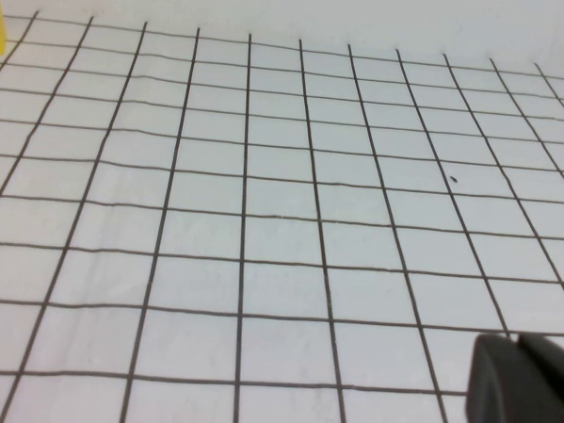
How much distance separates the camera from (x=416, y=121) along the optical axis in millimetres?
471

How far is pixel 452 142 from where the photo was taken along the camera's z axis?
45.5cm

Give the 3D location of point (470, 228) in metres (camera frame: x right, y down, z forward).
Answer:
(0.127, 0.012, 0.386)

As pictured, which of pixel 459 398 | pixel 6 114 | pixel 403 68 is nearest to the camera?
pixel 459 398

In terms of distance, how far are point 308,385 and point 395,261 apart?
10.6 centimetres

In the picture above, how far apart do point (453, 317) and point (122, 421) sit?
0.187 meters

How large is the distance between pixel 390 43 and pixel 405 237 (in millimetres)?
260

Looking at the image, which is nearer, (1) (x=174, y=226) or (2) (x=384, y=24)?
(1) (x=174, y=226)

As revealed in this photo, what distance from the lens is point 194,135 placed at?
0.414 meters

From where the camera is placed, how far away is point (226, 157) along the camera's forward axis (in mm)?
401

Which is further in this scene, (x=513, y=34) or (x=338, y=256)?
(x=513, y=34)

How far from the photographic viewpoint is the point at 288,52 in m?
0.524

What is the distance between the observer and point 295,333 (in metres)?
0.302

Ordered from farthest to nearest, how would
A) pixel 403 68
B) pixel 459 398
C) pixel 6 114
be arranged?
pixel 403 68
pixel 6 114
pixel 459 398

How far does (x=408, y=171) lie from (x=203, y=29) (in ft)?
0.802

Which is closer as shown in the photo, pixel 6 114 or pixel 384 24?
pixel 6 114

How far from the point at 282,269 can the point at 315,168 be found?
10.2 centimetres

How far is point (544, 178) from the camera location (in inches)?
17.29

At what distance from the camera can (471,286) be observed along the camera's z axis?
0.346 metres

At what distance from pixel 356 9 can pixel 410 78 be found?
82 mm

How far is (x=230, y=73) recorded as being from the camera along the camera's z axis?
48.3 centimetres

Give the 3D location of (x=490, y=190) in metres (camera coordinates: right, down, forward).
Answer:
(0.152, -0.015, 0.419)

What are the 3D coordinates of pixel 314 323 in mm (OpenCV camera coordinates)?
(17, 61, 308)
